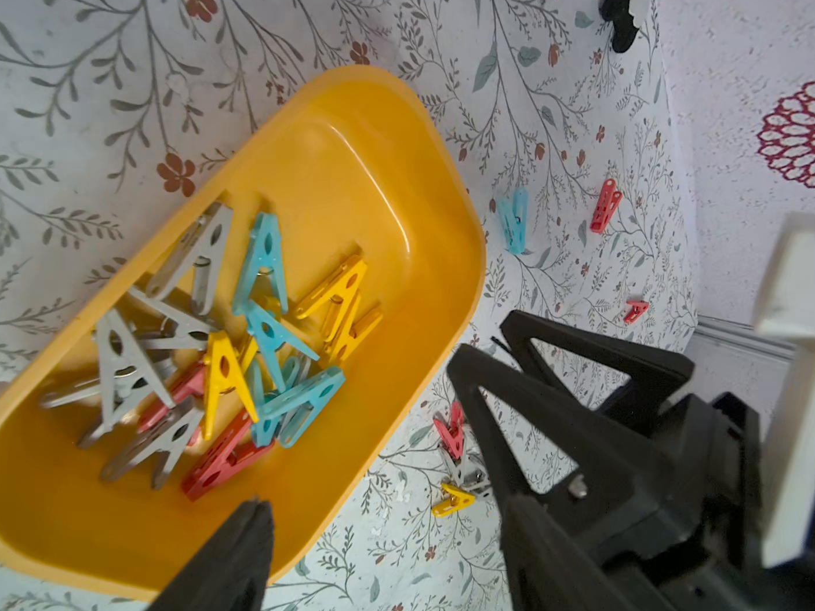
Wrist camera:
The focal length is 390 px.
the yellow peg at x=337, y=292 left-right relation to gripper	left
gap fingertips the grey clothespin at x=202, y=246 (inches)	6.1
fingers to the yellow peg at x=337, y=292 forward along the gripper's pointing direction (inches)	6.4
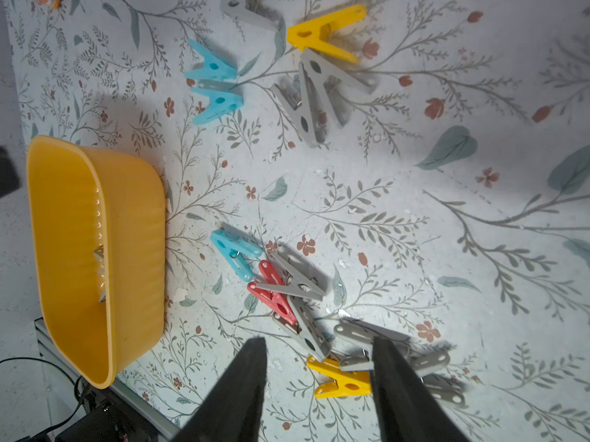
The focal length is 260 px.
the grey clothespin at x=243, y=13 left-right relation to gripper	left
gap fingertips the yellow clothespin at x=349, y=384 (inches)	5.4
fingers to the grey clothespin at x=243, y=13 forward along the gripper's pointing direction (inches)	6.8
